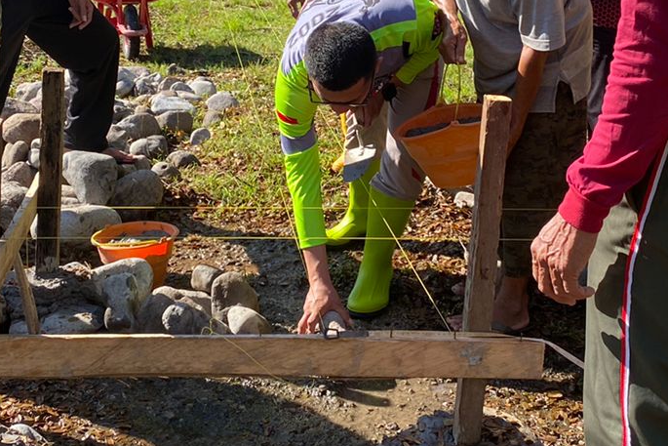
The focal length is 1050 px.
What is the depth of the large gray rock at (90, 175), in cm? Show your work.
Opposite edges: (62, 174), (118, 174)
True size: about 26.4 cm
Size in the image = 118 - 62 = 56 px
Depth = focal length * true size / size in the image = 1050 * 26.4 / 56 = 495.0 cm
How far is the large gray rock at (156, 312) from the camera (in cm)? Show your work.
Opposite edges: (162, 287), (147, 332)
True size: about 17.1 cm
Size in the image = sqrt((162 - 147)^2 + (332 - 287)^2) = 47 px
Depth = focal length * true size / size in the image = 1050 * 17.1 / 47 = 382.0 cm
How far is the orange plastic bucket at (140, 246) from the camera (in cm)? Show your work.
Opposite edges: (90, 239), (176, 239)
True size: about 34.2 cm
Size in the image = 176 - 90 = 86 px
Depth = focal length * true size / size in the image = 1050 * 34.2 / 86 = 417.6 cm
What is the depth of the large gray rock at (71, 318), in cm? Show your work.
Opposite edges: (40, 321), (102, 319)
True size: about 22.1 cm
Size in the image = sqrt((102 - 40)^2 + (321 - 319)^2) = 62 px
Depth = focal length * true size / size in the image = 1050 * 22.1 / 62 = 374.3 cm
